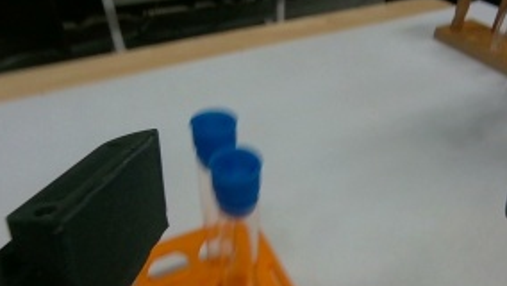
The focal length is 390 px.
(1) The blue-capped test tube @ column 215, row 122 — depth (cm)?
Solution: about 13.8cm
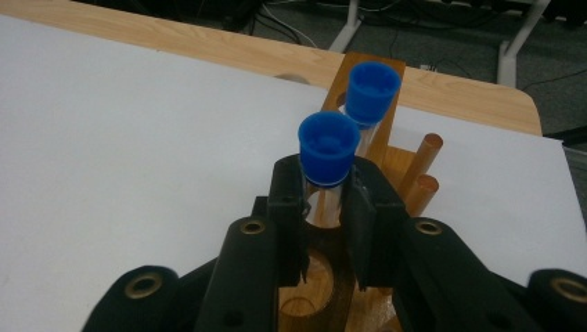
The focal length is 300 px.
(2) The blue cap @ column 328, row 136 — depth (cm)?
Solution: about 8.0cm
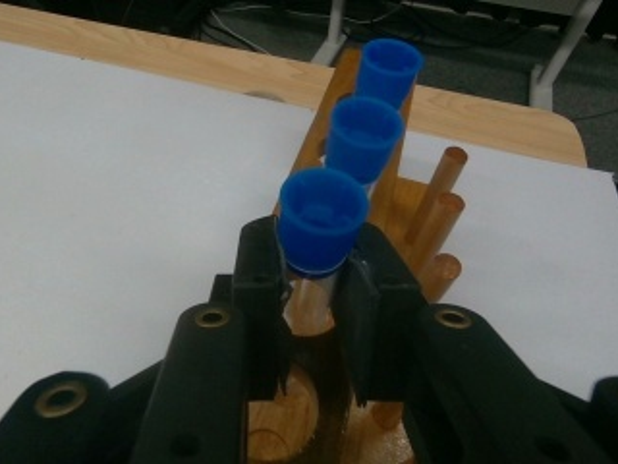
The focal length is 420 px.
(3) The blue cap @ column 325, row 203 — depth (cm)?
Solution: about 6.9cm
